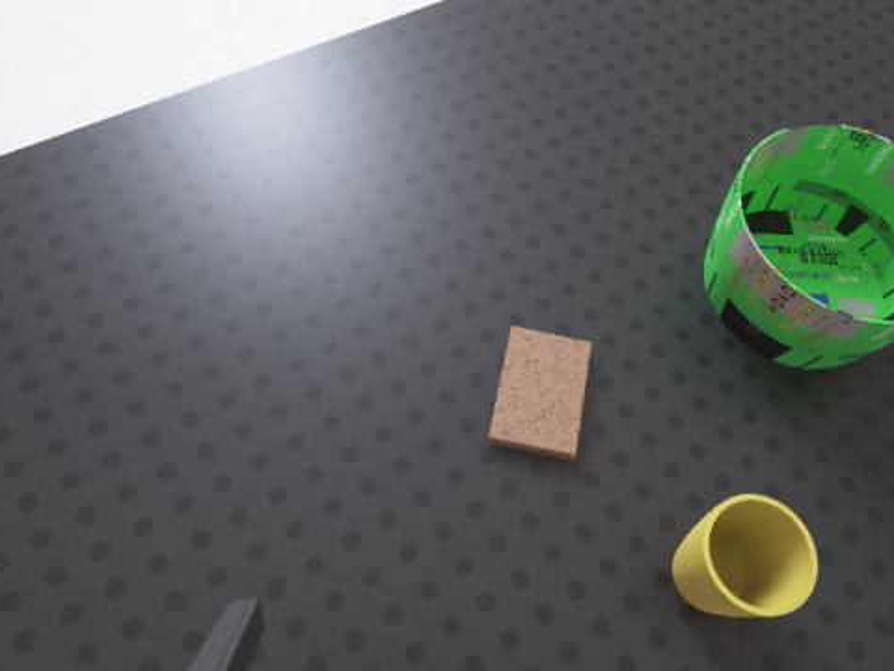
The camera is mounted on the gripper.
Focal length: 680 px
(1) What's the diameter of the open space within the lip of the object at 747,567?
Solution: 4.3 centimetres
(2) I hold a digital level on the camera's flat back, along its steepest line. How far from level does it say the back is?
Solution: 27°
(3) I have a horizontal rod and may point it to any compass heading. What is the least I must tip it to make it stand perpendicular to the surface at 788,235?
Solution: 90°
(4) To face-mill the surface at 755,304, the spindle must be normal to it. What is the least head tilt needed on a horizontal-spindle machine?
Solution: 6°
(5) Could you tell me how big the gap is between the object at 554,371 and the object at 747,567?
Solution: 6.4 centimetres
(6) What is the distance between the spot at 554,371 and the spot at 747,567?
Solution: 13.3 centimetres
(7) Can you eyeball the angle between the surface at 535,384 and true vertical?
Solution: 90°
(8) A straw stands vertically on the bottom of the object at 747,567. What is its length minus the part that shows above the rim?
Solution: 5.4 centimetres
